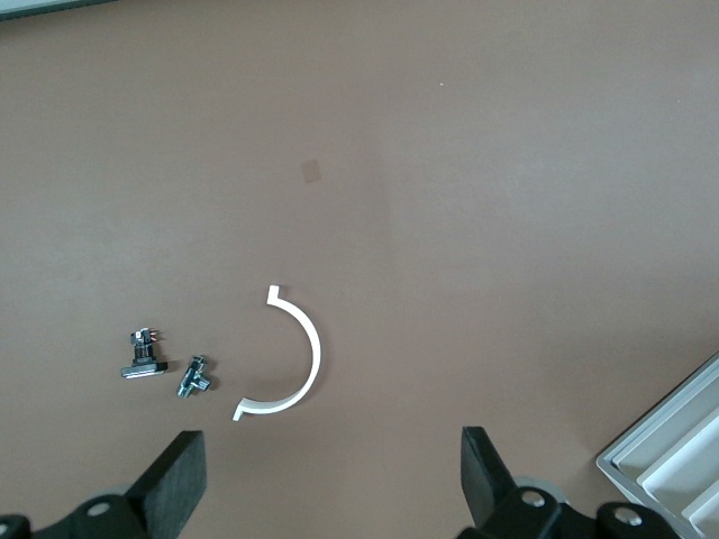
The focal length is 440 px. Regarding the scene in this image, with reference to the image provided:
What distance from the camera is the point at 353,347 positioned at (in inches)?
24.00

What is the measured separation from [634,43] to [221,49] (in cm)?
56.5

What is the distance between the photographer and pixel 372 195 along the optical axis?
60.2 cm

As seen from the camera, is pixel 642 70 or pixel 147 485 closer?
pixel 147 485

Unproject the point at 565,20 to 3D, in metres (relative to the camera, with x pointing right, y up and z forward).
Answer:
(0.276, 0.345, 0.587)

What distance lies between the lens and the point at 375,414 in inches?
24.08

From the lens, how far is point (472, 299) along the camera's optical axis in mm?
603

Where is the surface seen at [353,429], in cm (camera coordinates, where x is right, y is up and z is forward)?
(-1.4, -21.9, 61.3)

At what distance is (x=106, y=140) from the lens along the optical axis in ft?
2.00

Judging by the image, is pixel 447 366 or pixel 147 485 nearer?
pixel 147 485

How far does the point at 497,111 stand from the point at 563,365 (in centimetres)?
36.3

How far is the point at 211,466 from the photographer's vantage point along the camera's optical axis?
620 millimetres

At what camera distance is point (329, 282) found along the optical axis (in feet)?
1.99

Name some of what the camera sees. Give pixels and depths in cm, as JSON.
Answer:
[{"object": "white curved strip", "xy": [316, 352], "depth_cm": 60.2}]

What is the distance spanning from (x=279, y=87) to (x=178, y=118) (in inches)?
5.85

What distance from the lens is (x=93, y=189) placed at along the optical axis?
2.007ft

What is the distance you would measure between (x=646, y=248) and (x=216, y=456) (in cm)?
67.0

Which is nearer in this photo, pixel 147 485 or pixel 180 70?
pixel 147 485
